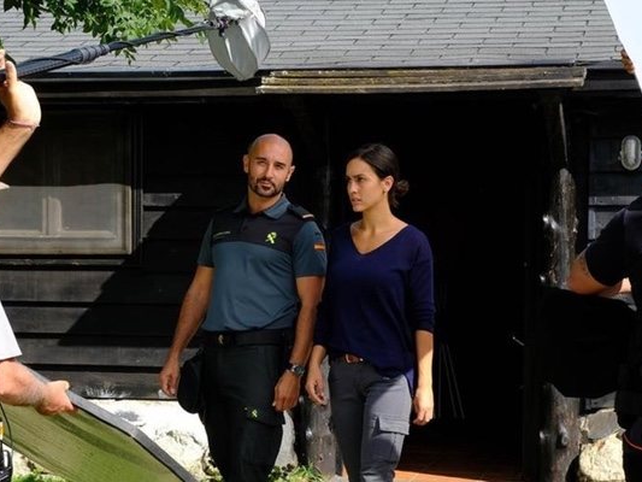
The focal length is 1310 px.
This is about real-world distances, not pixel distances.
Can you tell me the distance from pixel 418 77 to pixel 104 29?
1.93 m

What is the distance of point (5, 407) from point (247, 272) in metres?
1.27

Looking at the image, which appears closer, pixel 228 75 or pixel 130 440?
pixel 130 440

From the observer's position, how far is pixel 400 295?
536cm

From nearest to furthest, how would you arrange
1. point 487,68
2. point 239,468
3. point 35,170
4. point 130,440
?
point 130,440 → point 239,468 → point 487,68 → point 35,170

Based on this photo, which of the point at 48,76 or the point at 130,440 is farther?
the point at 48,76

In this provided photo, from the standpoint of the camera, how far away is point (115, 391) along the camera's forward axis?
28.7ft

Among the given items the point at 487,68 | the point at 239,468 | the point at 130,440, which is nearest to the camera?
the point at 130,440

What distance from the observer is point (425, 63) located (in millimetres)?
7618

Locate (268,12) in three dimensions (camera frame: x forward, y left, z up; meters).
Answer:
(9.25, 0.37, 1.61)

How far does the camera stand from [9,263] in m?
8.90

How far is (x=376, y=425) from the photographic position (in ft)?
17.2

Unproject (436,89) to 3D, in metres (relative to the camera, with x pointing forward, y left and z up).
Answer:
(7.35, -0.65, 0.85)

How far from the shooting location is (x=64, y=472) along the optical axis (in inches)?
204

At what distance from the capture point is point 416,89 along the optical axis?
290 inches

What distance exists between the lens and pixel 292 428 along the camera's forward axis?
27.9ft

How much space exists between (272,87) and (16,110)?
4.63m

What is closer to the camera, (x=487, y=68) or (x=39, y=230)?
(x=487, y=68)

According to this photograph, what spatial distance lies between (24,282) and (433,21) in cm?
327

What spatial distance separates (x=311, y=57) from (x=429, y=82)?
3.18ft

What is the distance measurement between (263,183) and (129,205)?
3238mm

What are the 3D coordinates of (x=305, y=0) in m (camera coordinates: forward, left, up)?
(9.51, 0.11, 1.75)

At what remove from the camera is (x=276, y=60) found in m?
7.97
